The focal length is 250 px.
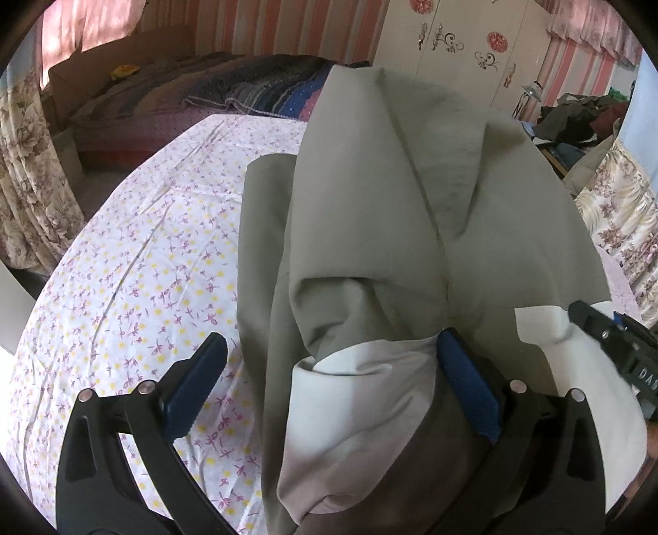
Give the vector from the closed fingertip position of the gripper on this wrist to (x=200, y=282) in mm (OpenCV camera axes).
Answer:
(-77, -24, 8)

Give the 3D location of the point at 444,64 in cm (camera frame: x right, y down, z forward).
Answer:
(102.2, -178.1, 157.1)

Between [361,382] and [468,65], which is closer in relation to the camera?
[361,382]

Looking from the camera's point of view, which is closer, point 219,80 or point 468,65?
point 219,80

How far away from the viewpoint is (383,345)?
90 mm

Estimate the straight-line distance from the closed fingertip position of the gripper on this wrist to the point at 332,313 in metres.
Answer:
0.038

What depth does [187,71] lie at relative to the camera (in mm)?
1252

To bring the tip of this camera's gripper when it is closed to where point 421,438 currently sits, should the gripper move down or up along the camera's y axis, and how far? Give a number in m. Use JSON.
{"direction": "down", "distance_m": 0.047}

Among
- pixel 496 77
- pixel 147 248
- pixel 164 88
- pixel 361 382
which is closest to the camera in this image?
pixel 361 382

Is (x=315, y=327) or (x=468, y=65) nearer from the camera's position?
(x=315, y=327)

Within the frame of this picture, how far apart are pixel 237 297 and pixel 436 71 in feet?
8.264

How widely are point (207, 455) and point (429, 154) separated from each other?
184 mm

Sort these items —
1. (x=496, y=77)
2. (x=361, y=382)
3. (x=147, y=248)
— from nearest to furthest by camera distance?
(x=361, y=382), (x=147, y=248), (x=496, y=77)

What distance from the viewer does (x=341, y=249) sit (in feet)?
0.314

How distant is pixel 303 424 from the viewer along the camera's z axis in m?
0.081

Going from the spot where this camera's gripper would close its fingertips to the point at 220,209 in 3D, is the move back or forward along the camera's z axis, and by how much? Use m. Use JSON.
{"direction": "forward", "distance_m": 0.047}

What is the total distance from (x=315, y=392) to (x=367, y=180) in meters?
0.084

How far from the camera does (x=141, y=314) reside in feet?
0.382

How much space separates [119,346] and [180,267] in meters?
0.065

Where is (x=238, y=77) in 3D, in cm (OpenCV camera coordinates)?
(-53.5, -109.1, 111.9)

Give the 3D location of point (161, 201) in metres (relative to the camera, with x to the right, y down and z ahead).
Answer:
(-0.141, -0.052, 0.174)

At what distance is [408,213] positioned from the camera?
0.100 m

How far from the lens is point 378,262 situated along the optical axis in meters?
0.096

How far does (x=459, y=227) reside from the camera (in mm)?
129

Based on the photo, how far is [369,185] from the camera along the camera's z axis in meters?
0.097

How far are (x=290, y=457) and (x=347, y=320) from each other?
6.1 cm

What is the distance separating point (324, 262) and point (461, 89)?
2591 millimetres
